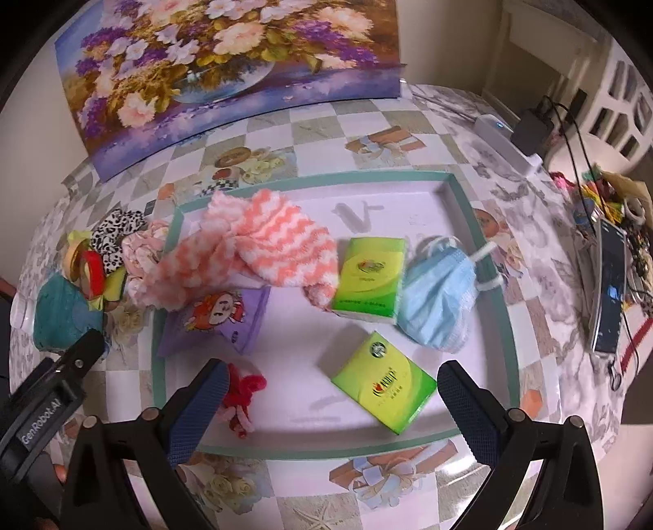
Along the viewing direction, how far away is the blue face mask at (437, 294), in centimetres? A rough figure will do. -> 18
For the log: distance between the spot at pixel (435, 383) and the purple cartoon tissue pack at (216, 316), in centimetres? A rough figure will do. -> 16
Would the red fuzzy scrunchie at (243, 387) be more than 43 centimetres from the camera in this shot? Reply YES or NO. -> NO
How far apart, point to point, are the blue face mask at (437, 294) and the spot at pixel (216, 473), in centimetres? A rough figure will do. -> 24
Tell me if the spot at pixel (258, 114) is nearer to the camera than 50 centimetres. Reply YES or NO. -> YES
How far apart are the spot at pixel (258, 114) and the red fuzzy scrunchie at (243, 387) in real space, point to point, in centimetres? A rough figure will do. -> 39
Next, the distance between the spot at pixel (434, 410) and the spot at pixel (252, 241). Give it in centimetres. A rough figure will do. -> 19
